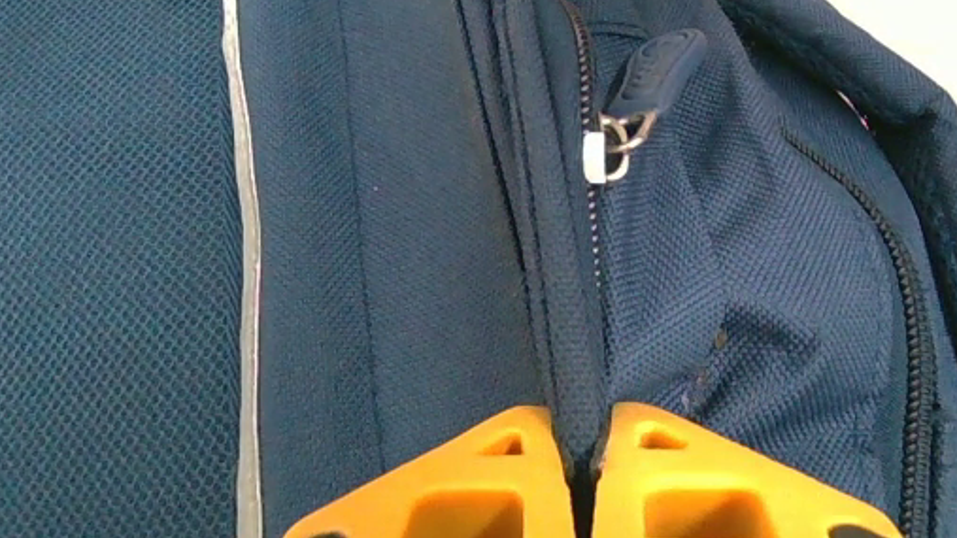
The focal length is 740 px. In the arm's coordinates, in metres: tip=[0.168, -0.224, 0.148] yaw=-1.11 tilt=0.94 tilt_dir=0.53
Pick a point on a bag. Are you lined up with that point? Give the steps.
Bag: pixel (302, 227)
Going straight down, the gripper lands at: (580, 439)
Offset right in the image ≈ -0.050 m
Offset up in the image ≈ 0.038 m
Image right, in the arm's axes = (cos(yaw), sin(yaw)) = (cos(-1.11), sin(-1.11)) = (0.445, -0.896)
Image up, in the arm's axes = (-sin(yaw), cos(yaw)) = (0.896, 0.445)
Move = offset right × image right + offset up × image up = -0.050 × (0.445, -0.896) + 0.038 × (0.896, 0.445) = (0.012, 0.062) m
Target = tip + move = (0.168, -0.224) + (0.012, 0.062) = (0.180, -0.162) m
Distance to move = √(0.012² + 0.062²) = 0.063 m
Lined up (within 0.02 m)? 0.063 ≥ 0.02, so no
